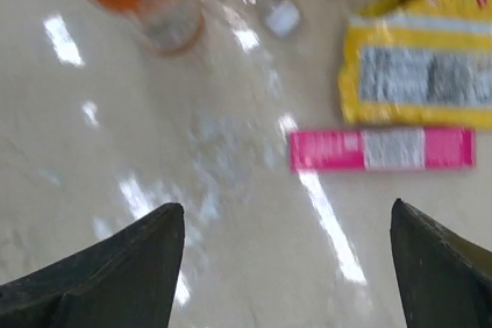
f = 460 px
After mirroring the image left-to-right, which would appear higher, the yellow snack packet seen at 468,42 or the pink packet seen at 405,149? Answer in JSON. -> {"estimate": "the yellow snack packet"}
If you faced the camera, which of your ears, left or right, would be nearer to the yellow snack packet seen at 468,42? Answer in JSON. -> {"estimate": "left"}
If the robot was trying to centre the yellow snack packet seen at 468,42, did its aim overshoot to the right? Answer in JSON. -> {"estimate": "no"}
